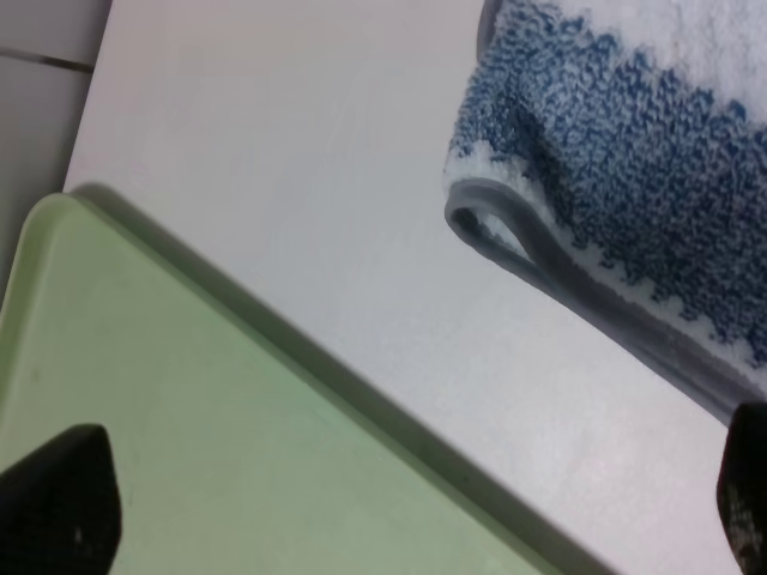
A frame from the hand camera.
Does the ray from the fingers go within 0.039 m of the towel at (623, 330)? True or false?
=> false
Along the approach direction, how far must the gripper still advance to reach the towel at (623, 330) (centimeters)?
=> 5.3 cm
